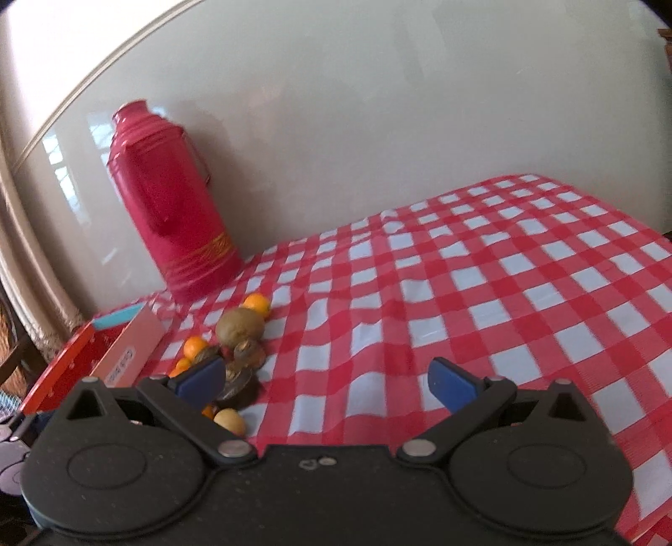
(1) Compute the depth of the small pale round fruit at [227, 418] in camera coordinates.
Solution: 224 millimeters
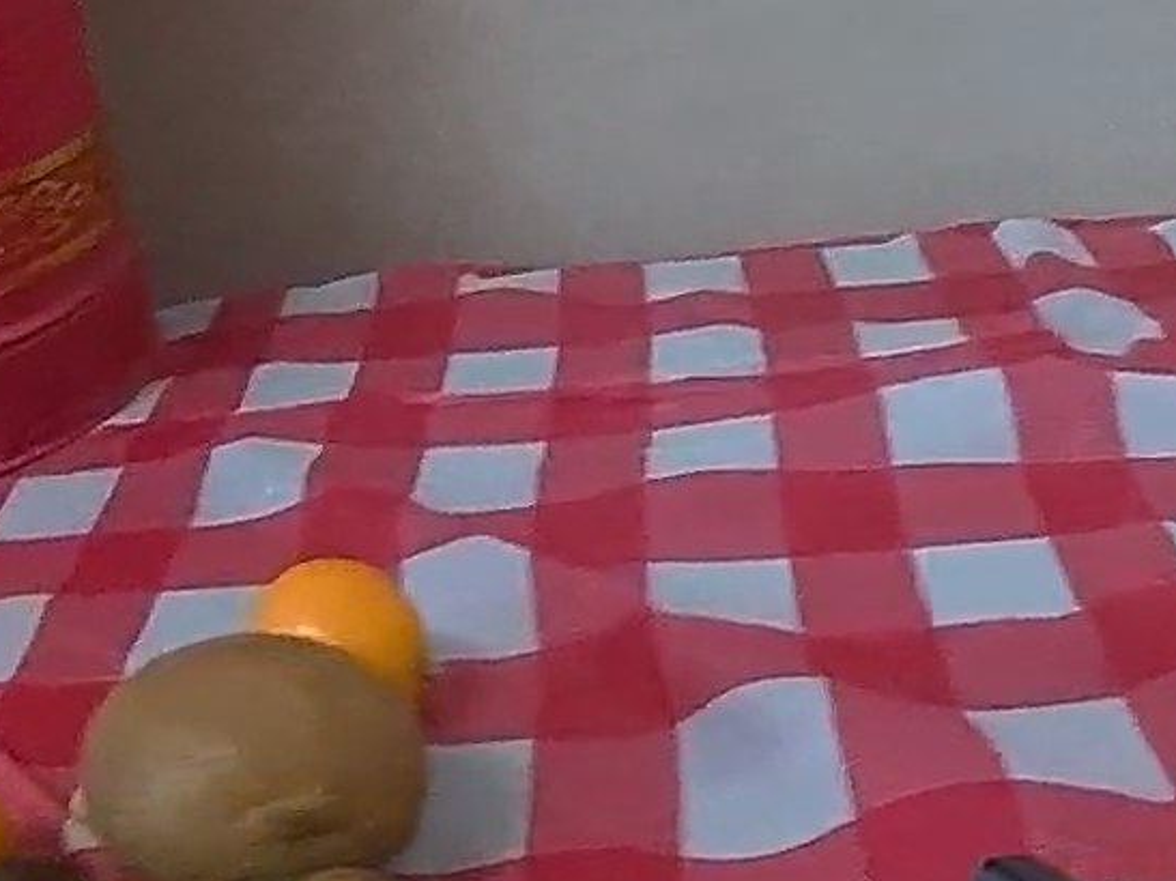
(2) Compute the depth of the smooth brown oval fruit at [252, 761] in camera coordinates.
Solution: 240 millimeters
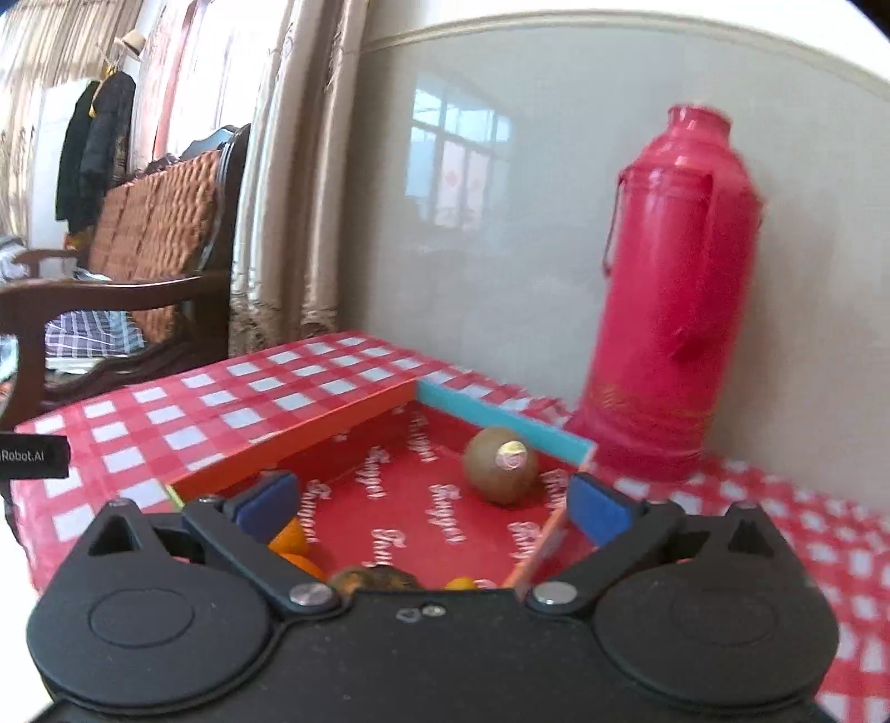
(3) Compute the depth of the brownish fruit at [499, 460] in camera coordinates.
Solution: 302 millimeters
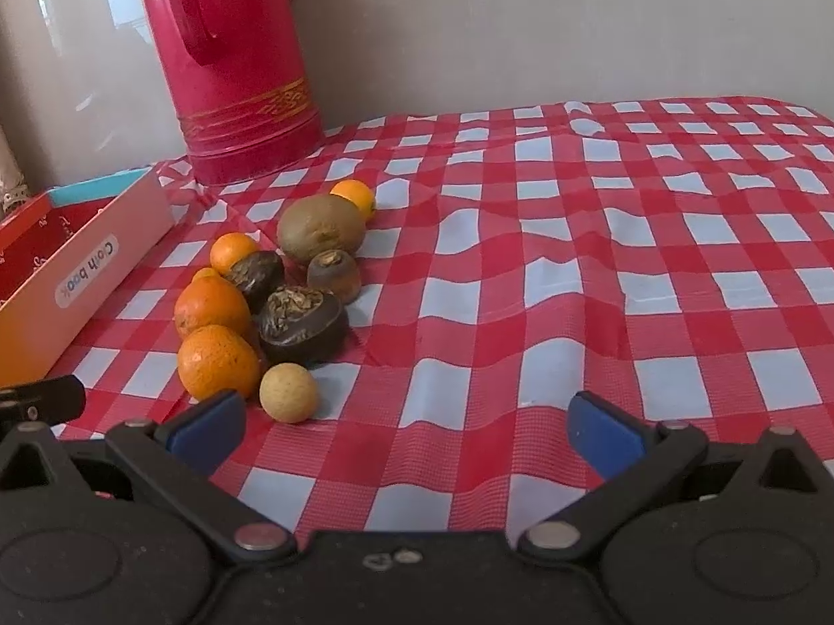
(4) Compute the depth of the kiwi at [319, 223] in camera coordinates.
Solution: 289 millimeters
